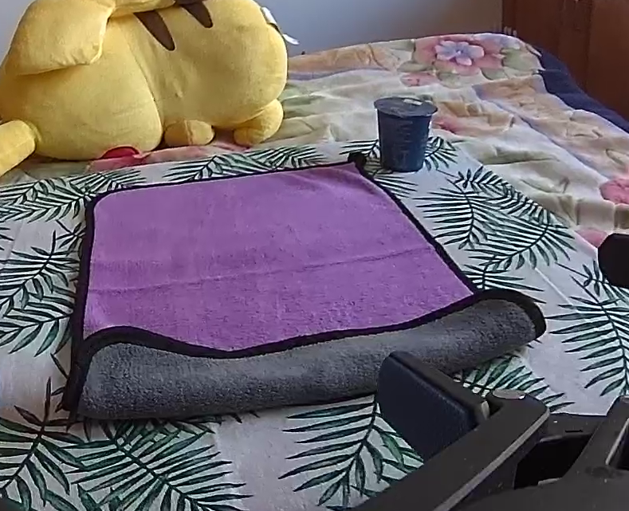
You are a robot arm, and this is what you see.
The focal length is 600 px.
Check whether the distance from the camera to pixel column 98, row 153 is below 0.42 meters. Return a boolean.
False

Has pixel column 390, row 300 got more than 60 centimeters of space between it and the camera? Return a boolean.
False

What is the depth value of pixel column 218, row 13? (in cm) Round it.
I'd say 71 centimeters.

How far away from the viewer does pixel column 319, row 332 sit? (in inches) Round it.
15 inches.

